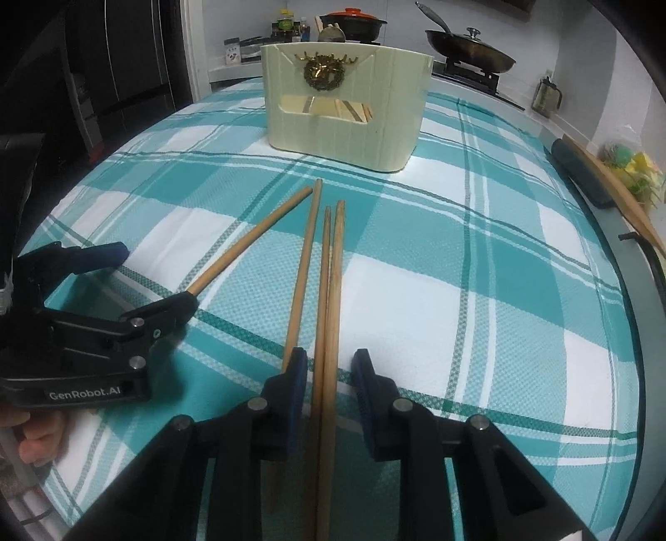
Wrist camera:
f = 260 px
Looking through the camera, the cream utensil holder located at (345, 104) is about 19 cm away.
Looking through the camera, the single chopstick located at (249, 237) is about 17 cm away.
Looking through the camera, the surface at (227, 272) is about 15 cm away.
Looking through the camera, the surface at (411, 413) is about 7 cm away.
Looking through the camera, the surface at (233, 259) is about 16 cm away.
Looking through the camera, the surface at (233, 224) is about 18 cm away.
